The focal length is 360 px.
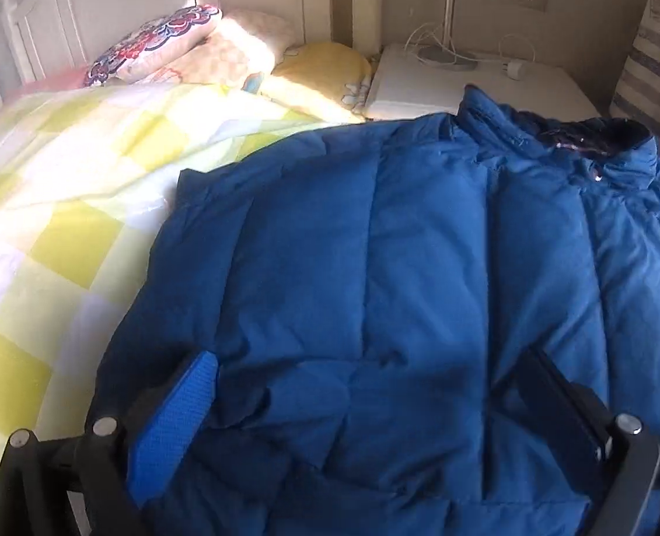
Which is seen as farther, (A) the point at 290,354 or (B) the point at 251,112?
(B) the point at 251,112

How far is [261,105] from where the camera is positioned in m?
0.317

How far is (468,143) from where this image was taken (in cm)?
22.7

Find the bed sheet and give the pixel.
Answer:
[20,274]

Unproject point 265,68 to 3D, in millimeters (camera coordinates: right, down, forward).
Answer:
(-147, -420, 675)

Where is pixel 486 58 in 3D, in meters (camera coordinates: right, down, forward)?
(0.382, -0.526, 0.726)

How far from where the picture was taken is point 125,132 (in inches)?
9.69

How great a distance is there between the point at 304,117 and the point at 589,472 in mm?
326

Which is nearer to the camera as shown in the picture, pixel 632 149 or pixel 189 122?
pixel 632 149

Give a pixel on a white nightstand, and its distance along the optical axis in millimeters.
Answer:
(416, 87), 635 millimeters

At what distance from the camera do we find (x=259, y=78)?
2.158ft

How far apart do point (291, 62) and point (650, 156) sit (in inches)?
29.59

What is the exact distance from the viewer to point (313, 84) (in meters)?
0.669

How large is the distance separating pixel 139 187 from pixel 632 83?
88.6 cm

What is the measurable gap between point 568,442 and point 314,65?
0.823 metres

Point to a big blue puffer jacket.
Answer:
(428, 245)

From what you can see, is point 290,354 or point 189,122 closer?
point 290,354

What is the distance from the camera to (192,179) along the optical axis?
0.208 meters

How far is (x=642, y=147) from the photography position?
0.197 meters

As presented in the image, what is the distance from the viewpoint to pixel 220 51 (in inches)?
24.79
